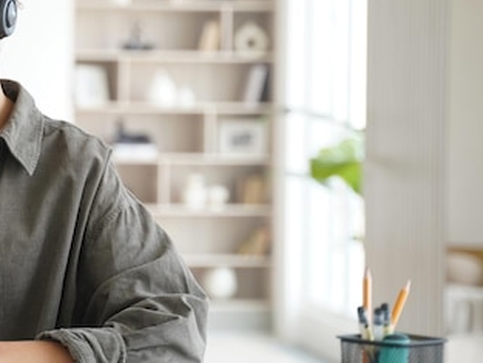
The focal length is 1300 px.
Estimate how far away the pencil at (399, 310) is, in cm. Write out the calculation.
Edge pixels: (409, 280), (389, 332)
True size across the line of sight ≈ 6.1 cm
Size in pixels = √((409 - 389)² + (332 - 280)²) = 56 px
Depth = focal length × true size / size in pixels = 1300 × 6.1 / 56 = 141.6 cm
